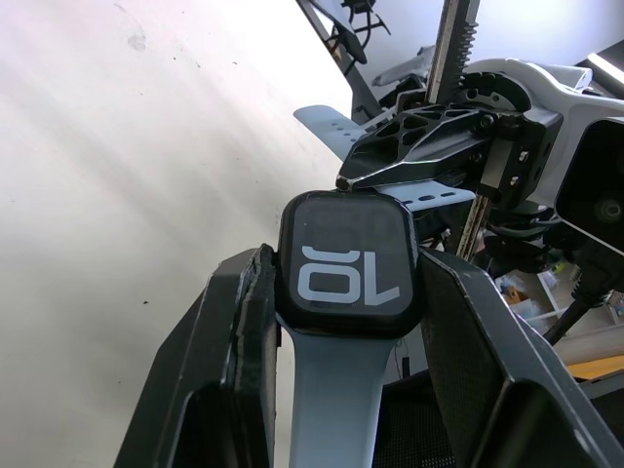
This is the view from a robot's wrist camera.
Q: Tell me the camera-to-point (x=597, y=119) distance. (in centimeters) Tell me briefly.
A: I'd say 15.0 cm.
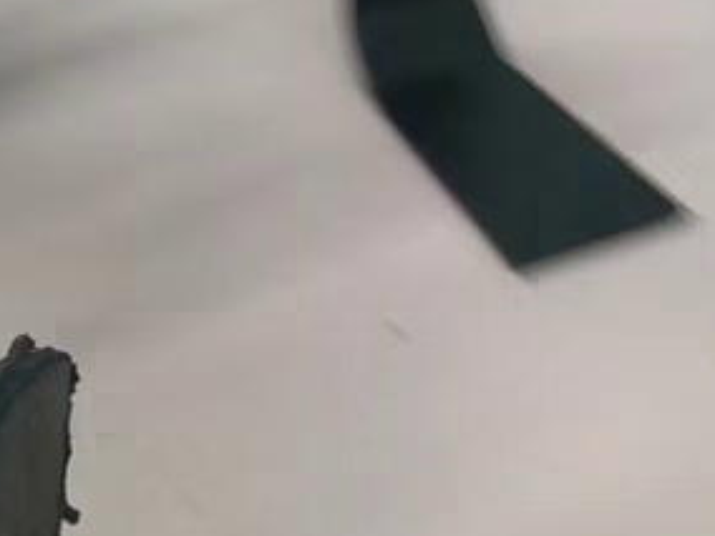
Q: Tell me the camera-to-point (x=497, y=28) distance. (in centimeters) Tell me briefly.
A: I'd say 36.9 cm.
